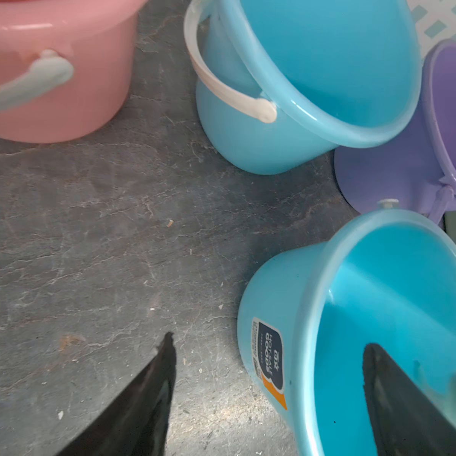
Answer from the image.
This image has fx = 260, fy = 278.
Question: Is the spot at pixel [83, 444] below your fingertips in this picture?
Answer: yes

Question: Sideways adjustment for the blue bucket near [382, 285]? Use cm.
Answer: 14.0 to the right

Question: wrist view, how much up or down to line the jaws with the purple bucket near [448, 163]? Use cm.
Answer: 1.8 up

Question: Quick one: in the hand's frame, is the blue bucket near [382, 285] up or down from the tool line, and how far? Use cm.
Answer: 11.5 down

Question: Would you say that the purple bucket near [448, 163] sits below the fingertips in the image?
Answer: no

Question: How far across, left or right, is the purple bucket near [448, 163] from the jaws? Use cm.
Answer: 19.1 to the right

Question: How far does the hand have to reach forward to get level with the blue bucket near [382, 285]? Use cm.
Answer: 17.8

